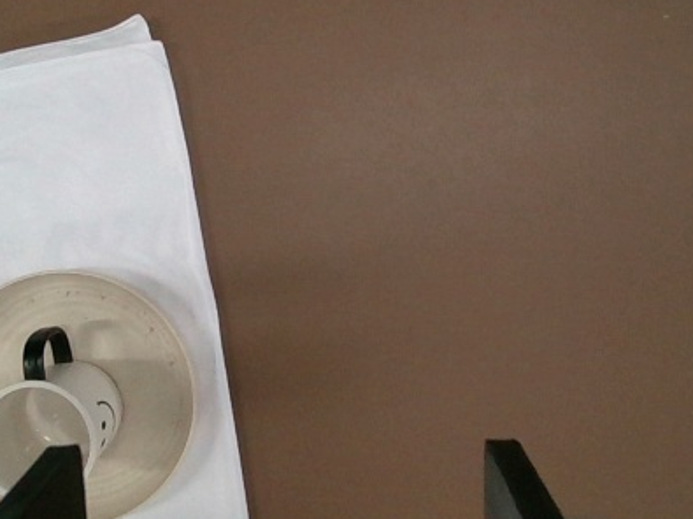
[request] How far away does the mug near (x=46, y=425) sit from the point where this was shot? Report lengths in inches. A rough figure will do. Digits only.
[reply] 24
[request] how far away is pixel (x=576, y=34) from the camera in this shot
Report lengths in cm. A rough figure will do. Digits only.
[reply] 60
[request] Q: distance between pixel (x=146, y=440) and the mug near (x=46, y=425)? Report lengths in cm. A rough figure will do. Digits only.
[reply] 9
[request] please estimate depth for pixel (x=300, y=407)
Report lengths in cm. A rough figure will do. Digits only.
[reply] 63
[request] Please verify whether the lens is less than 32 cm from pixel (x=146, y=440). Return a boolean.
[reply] false
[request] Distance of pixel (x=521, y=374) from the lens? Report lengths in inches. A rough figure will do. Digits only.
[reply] 25
